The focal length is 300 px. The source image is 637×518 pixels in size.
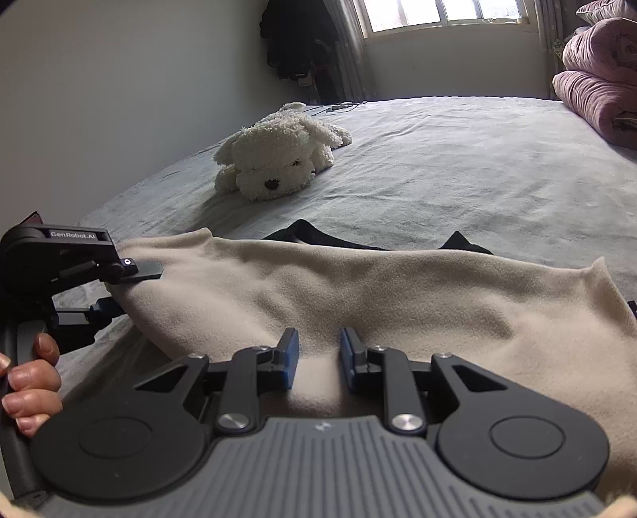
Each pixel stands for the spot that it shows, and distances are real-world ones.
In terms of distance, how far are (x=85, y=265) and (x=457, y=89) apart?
2.366 meters

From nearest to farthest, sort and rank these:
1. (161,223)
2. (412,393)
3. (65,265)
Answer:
(412,393) < (65,265) < (161,223)

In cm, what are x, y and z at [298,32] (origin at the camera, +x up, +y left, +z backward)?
(179.8, 16.9, -177.7)

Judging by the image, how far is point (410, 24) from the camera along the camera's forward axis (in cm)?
170.5

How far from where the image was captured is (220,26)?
158.6cm

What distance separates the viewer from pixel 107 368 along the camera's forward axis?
18.9 centimetres

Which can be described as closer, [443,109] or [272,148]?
[272,148]

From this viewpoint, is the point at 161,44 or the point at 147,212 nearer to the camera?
the point at 147,212

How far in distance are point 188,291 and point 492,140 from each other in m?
0.519

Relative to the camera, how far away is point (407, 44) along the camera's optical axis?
5.704 feet

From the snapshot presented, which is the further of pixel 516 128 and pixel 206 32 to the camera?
pixel 206 32

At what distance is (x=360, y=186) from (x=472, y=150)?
0.669 ft

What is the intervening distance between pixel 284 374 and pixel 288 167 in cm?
34.5

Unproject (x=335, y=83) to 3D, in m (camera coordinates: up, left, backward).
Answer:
(1.531, -0.122, -2.163)

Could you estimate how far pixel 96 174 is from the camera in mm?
1299

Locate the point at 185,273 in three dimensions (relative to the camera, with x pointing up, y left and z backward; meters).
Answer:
(-0.006, 0.101, -0.205)

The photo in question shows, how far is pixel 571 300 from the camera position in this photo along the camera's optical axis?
13.0cm

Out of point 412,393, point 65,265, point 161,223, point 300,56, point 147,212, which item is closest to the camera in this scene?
point 412,393

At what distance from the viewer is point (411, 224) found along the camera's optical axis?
0.262m

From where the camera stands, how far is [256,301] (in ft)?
0.585

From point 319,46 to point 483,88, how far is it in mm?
1294

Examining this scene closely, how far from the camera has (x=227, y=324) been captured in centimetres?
15.6

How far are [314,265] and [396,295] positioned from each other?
0.204 ft
